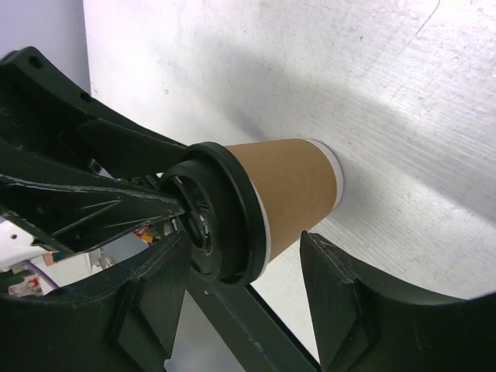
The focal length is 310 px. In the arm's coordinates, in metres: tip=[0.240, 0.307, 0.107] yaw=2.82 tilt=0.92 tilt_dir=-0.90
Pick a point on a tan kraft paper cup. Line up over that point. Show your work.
Tan kraft paper cup: pixel (295, 174)
Spot straight below the gripper: (243, 221)
Error right in the picture ≈ -0.006 m, ignoring height (the point only appears right of the landing spot because of the viewpoint)
Error up in the picture ≈ 0.011 m
Picture right, in the arm's axes = (cos(yaw), sin(yaw)) = (cos(2.82), sin(2.82)) = (-0.949, 0.316)
Picture up, in the arm's axes = (-sin(yaw), cos(yaw)) = (-0.316, -0.949)
Move = error right × picture right + error up × picture up = -0.006 × (-0.949, 0.316) + 0.011 × (-0.316, -0.949) = (0.002, -0.012) m
Goal = tip + move = (0.240, 0.307) + (0.002, -0.012) = (0.242, 0.295) m
Length of the move = √(0.002² + (-0.012)²) = 0.012 m
Lined up to begin with (within 0.02 m)? 0.012 < 0.02, so yes
